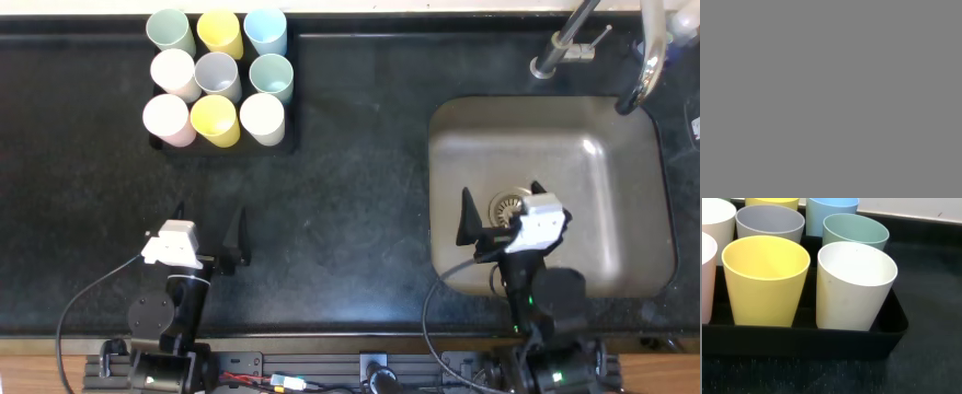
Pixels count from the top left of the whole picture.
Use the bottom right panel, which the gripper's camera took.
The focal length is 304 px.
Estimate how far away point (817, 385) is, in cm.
27.5
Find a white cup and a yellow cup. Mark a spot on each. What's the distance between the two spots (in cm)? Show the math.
White cup: pixel (854, 286), depth ≈ 26.0 cm
Yellow cup: pixel (765, 280), depth ≈ 24.1 cm
Offset across the image ≈ 7.3 cm
Depth offset = 26.0 − 24.1 = 1.9 cm
Straight-line distance = √(offset across the image² + depth offset²) = √(7.3² + 1.9²) = 7.5 cm
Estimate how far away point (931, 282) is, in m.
0.467
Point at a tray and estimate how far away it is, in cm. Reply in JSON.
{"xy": [760, 340], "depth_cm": 27.4}
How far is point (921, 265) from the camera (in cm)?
51.1
